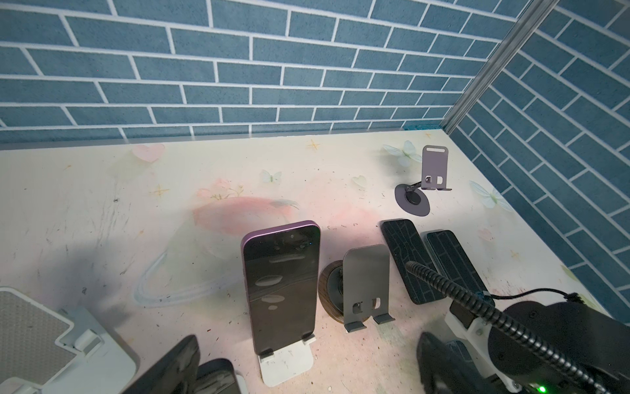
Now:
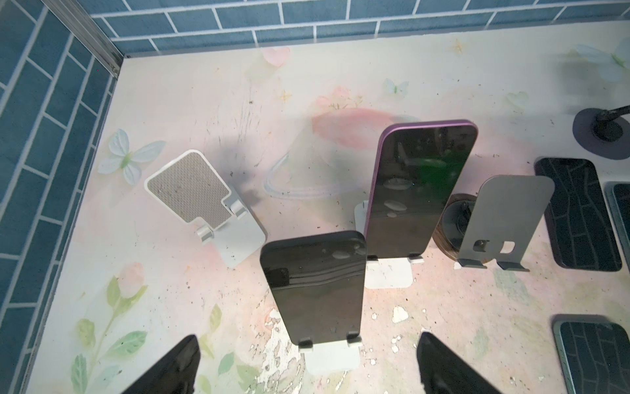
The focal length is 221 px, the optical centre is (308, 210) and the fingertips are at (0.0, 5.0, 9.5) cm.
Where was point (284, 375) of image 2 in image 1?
out of view
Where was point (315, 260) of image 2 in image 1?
out of view
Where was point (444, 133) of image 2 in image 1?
[294, 234]
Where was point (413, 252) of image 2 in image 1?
[306, 332]
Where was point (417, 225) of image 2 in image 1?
[299, 310]
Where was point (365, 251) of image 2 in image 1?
[232, 376]
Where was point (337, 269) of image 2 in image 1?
out of view
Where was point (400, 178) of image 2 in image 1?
[269, 275]
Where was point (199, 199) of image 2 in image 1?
[11, 352]
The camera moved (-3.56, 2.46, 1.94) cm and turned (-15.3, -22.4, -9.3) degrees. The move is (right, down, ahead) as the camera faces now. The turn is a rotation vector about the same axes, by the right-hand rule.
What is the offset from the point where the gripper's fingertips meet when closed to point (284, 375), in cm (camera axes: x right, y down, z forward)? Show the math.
Same point in image 1: out of view, so can't triangulate
Depth ≈ 26.8 cm
Right of the camera ≈ -2.8 cm
Down from the camera ≈ 18.6 cm
Offset = (right, down, depth) - fingertips = (-2.8, 18.6, 26.8) - (0.0, 5.0, 9.5) = (-2.8, 13.6, 17.3) cm
Would the fingertips close on that exact spot? no
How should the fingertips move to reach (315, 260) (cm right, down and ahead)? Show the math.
Same point in image 1: out of view, so can't triangulate
Depth ≈ 14.6 cm
Right of the camera ≈ 0.5 cm
Down from the camera ≈ 3.1 cm
Offset = (right, down, depth) - fingertips = (0.5, 3.1, 14.6) - (0.0, 5.0, 9.5) = (0.5, -1.9, 5.1) cm
Would the fingertips close on that exact spot? no
